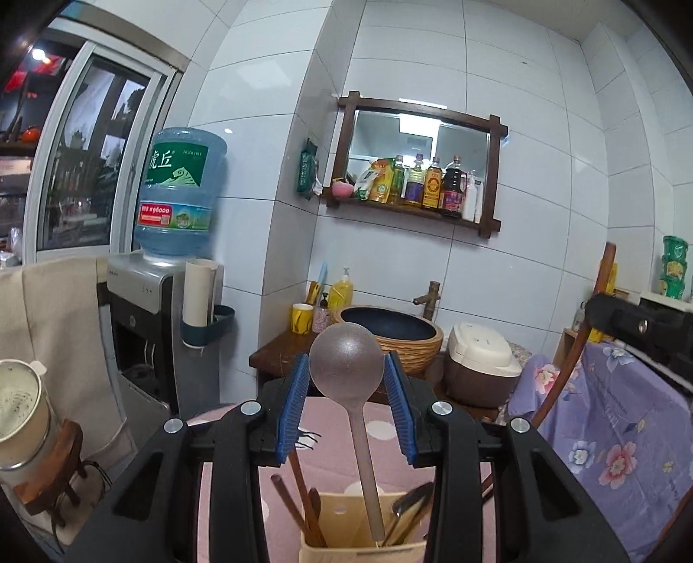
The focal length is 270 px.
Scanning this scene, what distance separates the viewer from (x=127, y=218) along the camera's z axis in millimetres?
676

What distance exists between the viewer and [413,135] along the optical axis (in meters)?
0.992

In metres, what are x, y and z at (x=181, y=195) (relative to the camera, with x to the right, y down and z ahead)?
(-0.453, -0.260, 0.590)

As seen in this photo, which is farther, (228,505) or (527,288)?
(527,288)

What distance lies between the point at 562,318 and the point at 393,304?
0.857 metres

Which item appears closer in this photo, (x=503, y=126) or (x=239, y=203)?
(x=239, y=203)

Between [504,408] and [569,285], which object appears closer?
[504,408]

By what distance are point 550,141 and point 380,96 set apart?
85.4cm

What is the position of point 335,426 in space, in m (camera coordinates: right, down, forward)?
(-0.025, 0.293, 0.522)

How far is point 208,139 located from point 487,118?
1.139m

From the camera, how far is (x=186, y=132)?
1.755 feet

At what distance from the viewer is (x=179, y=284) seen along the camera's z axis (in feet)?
1.989

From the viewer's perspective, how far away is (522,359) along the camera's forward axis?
2.572 ft

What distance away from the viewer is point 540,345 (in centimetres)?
101.2

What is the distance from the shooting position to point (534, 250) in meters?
0.958

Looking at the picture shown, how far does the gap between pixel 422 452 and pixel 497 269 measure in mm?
1144

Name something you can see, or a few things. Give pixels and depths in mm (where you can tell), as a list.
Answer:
- spoon [346, 359]: 117 mm
- holder [359, 550]

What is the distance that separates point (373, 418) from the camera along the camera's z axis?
574 millimetres
